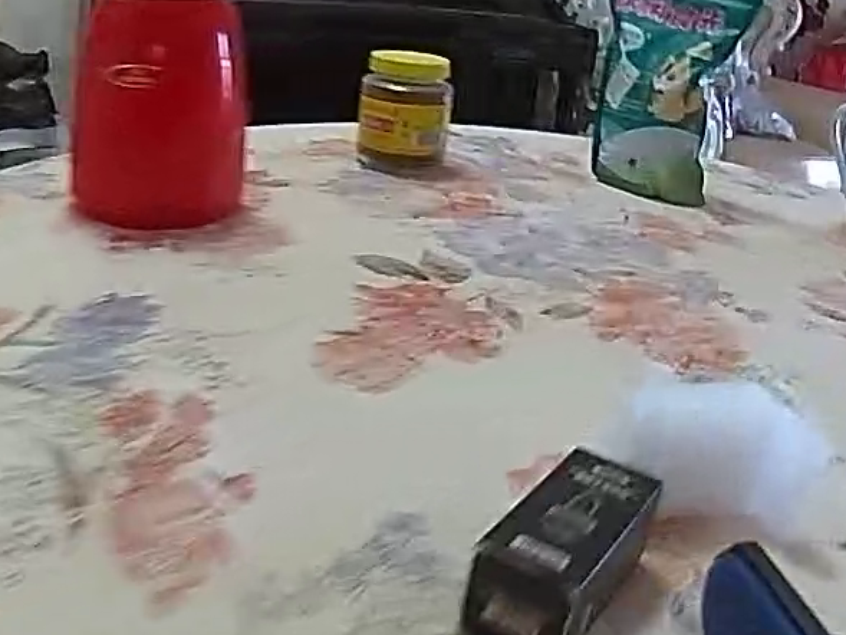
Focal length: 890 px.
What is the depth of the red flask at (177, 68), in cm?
66.1
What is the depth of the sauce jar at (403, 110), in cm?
85.0
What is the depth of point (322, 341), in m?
0.50
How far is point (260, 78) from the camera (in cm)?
239.6
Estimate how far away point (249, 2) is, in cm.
230.3
